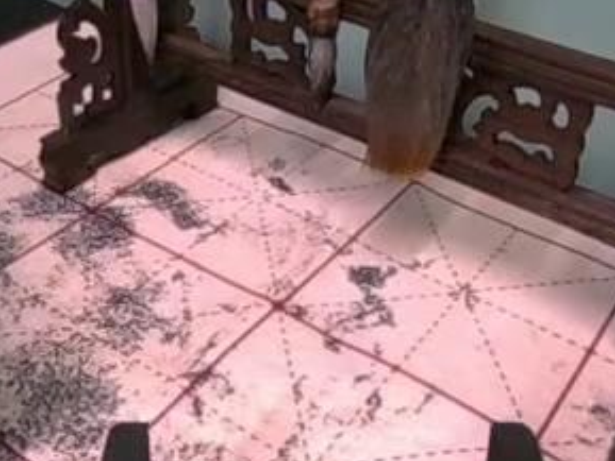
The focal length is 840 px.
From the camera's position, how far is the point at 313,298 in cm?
31.2

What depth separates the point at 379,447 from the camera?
262 mm

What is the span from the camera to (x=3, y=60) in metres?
0.45

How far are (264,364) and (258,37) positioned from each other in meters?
0.12

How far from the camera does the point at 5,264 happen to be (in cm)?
32.0

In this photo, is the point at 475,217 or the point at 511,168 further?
the point at 475,217

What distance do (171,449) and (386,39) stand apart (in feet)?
0.46

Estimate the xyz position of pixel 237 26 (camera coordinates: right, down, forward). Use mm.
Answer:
(-27, -79, 319)

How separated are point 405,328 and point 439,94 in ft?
0.30

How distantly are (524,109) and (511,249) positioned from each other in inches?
3.47

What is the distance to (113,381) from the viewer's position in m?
0.28

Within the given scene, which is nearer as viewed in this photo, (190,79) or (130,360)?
(130,360)

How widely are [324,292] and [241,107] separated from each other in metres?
0.14

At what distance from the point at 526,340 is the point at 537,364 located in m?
0.01

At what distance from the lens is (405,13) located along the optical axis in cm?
23.7

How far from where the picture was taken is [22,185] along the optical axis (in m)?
0.36

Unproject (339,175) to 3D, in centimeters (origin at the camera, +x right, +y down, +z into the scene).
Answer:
(1.4, -2.5, 37.4)

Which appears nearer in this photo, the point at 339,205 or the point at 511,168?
the point at 511,168

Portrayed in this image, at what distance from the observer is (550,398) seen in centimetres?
27.9

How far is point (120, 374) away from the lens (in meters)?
0.28

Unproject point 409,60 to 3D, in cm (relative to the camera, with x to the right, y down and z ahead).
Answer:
(3.0, -5.0, 24.4)
